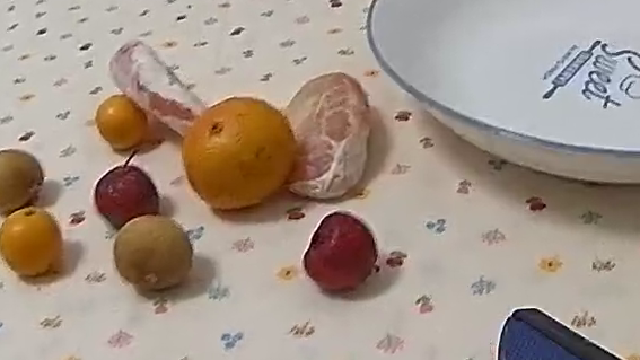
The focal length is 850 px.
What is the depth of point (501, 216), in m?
0.286
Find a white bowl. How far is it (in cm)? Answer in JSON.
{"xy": [617, 50], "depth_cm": 35.0}
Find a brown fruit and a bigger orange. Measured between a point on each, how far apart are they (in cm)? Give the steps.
Brown fruit: pixel (154, 253), depth: about 27.9 cm
Bigger orange: pixel (242, 146), depth: about 30.0 cm
Difference in the image plane: about 4.6 cm
Depth difference = 30.0 - 27.9 = 2.1 cm
Total distance = sqrt(difference in the image plane^2 + depth difference^2) = sqrt(4.6^2 + 2.1^2) = 5.1 cm
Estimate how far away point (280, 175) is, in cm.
30.6
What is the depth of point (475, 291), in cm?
25.9
